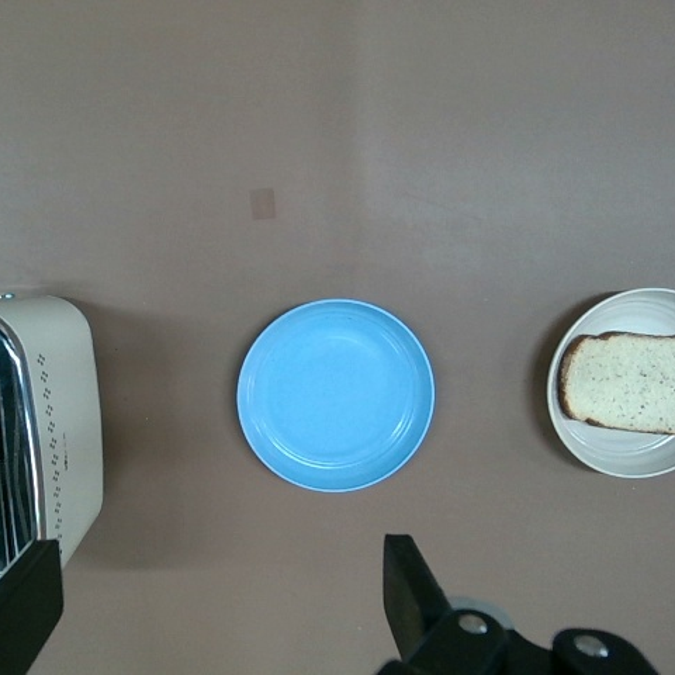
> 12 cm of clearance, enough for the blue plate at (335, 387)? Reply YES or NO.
NO
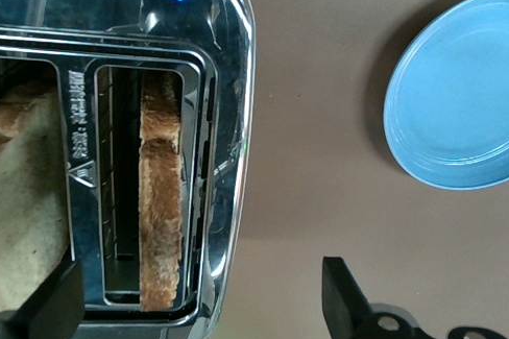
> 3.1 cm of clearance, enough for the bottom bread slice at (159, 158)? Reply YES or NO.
YES
